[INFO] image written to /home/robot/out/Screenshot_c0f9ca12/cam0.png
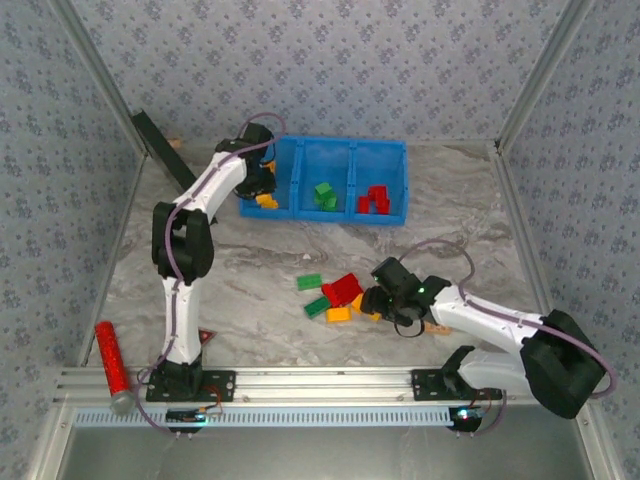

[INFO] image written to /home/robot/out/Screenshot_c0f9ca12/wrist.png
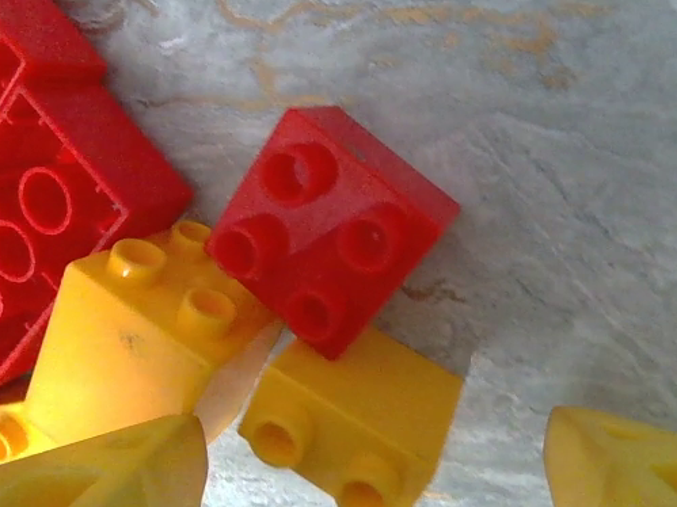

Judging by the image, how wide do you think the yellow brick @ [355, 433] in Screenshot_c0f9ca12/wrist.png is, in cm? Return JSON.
{"estimate_cm": 3.1}
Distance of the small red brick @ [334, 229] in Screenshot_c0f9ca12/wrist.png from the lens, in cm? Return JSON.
{"estimate_cm": 8.6}
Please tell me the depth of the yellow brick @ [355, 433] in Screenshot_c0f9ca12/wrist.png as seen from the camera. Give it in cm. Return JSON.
{"estimate_cm": 8.2}
